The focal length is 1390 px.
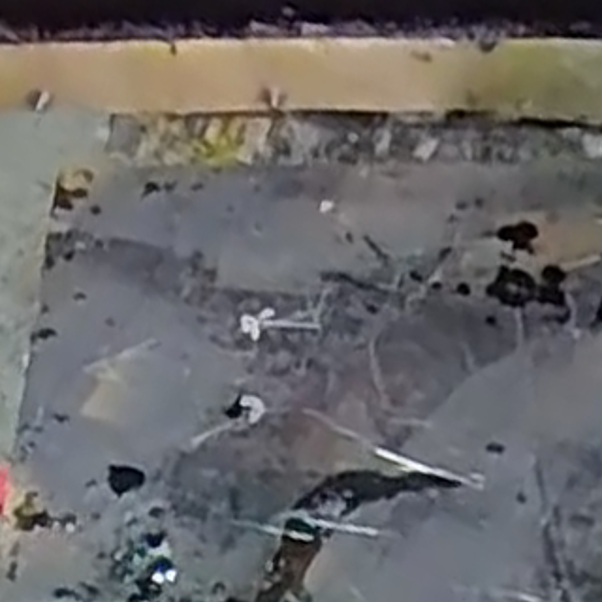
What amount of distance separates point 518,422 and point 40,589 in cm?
27.7

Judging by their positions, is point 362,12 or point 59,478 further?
point 362,12

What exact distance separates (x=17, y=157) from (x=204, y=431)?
134.1 centimetres

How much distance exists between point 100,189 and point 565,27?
1.087 feet

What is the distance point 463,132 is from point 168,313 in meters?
0.27

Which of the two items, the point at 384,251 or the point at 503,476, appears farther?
the point at 384,251

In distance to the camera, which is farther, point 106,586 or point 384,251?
point 384,251

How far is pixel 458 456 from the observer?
2.517ft

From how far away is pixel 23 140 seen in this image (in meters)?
2.04

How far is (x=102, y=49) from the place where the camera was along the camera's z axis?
0.96 meters

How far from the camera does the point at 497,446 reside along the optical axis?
771 millimetres

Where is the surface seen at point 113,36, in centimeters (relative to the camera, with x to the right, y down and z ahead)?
(-13.0, -18.4, 95.6)

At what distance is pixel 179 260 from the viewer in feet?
2.83

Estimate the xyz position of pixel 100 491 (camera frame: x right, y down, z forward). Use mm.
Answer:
(-108, 103, 751)

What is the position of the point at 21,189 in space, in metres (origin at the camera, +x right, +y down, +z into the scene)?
(-0.405, -0.162, 1.995)

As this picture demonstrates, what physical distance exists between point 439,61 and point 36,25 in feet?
0.92

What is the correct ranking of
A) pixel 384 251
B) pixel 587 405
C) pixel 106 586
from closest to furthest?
pixel 106 586
pixel 587 405
pixel 384 251

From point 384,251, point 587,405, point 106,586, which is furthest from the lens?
point 384,251

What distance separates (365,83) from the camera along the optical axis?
0.94 meters

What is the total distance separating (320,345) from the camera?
0.82 m

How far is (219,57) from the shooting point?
954mm

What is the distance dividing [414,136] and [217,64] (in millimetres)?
147

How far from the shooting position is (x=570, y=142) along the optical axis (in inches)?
38.16
